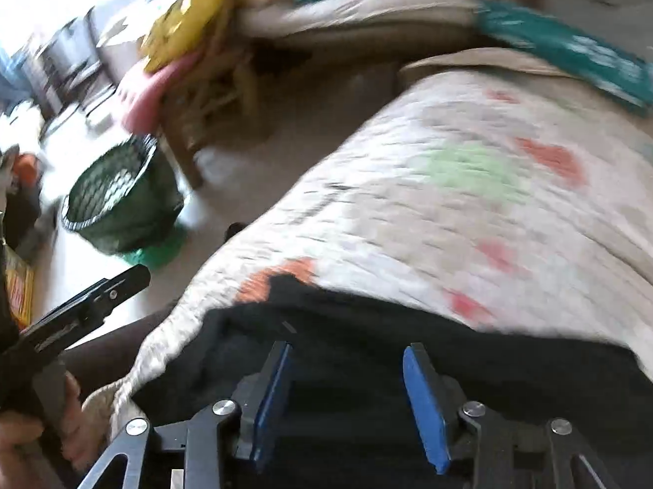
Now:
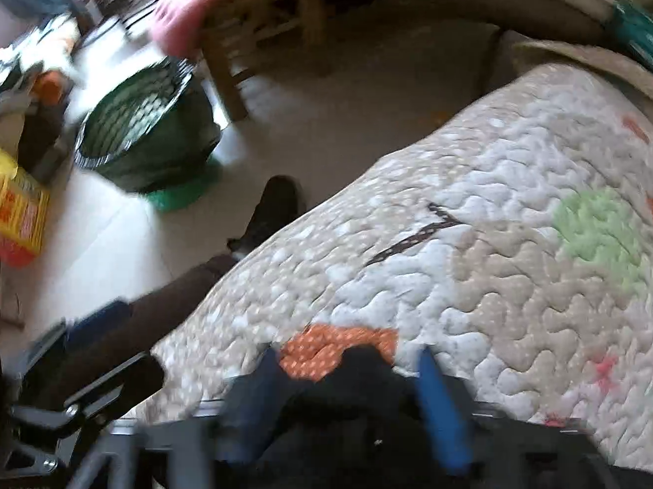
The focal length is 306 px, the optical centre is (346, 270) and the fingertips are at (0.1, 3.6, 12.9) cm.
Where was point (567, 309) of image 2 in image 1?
[446, 220]
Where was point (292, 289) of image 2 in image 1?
[243, 256]
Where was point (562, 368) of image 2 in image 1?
[452, 258]
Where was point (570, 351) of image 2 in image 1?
[457, 246]
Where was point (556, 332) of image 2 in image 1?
[439, 235]
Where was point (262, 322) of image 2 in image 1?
[224, 281]
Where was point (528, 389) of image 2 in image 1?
[424, 275]
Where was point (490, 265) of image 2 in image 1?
[373, 205]
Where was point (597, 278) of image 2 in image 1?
[470, 197]
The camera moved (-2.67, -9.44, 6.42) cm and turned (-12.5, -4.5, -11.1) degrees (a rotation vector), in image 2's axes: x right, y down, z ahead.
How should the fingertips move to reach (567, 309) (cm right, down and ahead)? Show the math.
In image 1: (446, 220)
Lens distortion: too large to triangulate
Depth by eye ≈ 14.7 cm
Right of the camera ≈ 13.2 cm
Down from the camera ≈ 2.3 cm
Offset = (right, down, depth) - fingertips = (13.2, 2.3, 14.7) - (0.1, 3.6, 12.9) = (13.1, -1.3, 1.8) cm
Would closing now pinch that exact spot? no
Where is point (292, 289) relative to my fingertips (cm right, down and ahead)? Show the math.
In image 1: (243, 256)
Lens distortion: small
Without the rotation = (243, 256) rotated by (12.5, 4.5, 11.1) degrees = (277, 171)
Shift in y = 171 - 289 = -118 px
Pixels from centre = 171 - 270 = -99 px
Depth = (focal length · move down - pixels from centre · move ahead) / shift = (306 · (-9.44) - (-99) · 6.42) / (-118) = (-2888.64 - (-635.58)) / (-118) = -2253.06 / (-118) = 19.1 cm
Right of the camera = (x - centre x) · depth / focal length = (292 - 346) · 19.1 / 306 = -3.4 cm
Down from the camera = (y - centre y) · depth / focal length = (289 - 270) · 19.1 / 306 = 1.2 cm
Offset = (right, down, depth) - fingertips = (-3.4, 1.2, 19.1) - (0.1, 3.6, 12.9) = (-3.5, -2.4, 6.2) cm
Would closing now pinch that exact spot? no
